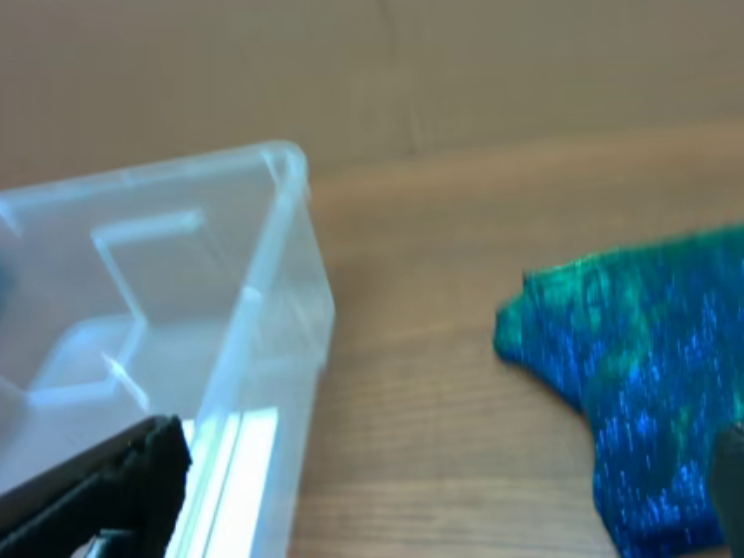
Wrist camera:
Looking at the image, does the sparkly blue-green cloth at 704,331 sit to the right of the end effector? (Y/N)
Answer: Y.
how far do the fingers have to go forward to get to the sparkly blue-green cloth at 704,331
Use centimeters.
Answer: Around 20.9 centimeters to go.
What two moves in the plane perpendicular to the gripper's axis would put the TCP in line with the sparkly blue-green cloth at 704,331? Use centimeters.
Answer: Move the gripper 15.0 centimeters to the right and 11.4 centimeters down.
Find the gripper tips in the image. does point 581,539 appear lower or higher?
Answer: In the image, point 581,539 appears lower than the gripper tips.
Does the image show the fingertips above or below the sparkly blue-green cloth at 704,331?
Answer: In the image, the fingertips are below the sparkly blue-green cloth at 704,331.
